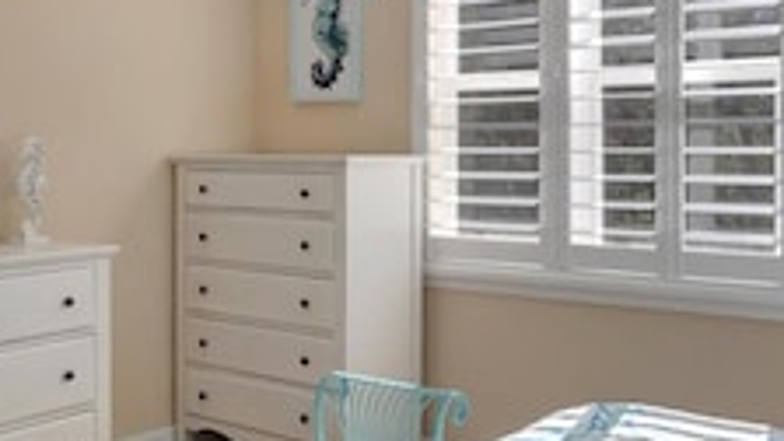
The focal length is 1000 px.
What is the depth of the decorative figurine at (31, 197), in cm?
359.8
